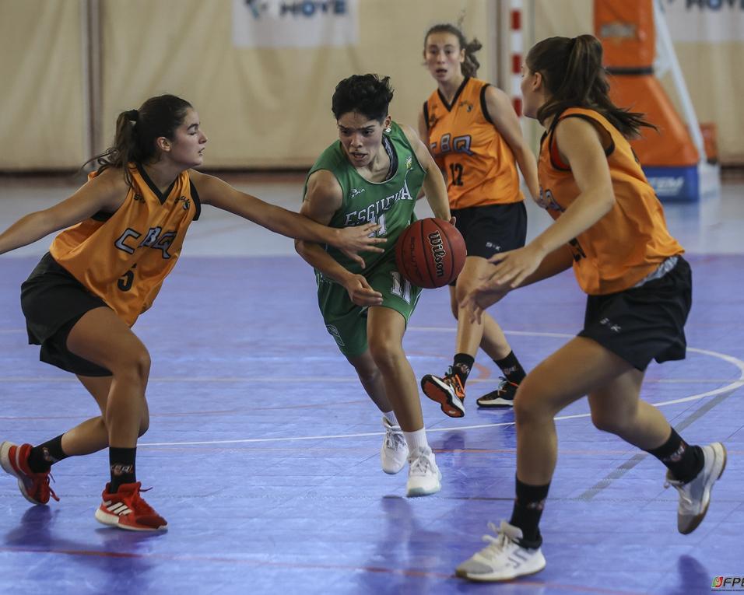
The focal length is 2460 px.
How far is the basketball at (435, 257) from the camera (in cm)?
872.7
